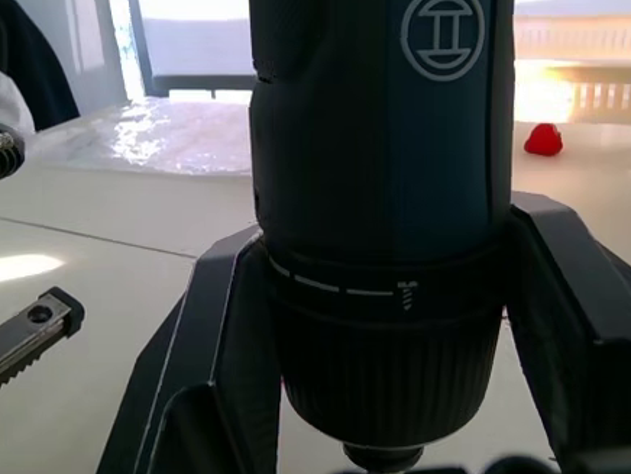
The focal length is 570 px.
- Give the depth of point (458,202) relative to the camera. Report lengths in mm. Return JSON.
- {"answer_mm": 75}
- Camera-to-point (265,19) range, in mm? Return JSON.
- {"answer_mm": 72}
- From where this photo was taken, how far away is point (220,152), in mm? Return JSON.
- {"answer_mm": 538}
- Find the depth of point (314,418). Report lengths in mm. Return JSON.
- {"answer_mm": 96}
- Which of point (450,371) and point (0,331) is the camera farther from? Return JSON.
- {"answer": "point (0,331)"}
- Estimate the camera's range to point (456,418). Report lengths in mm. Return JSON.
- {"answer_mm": 94}
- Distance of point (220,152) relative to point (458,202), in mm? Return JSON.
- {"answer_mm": 482}
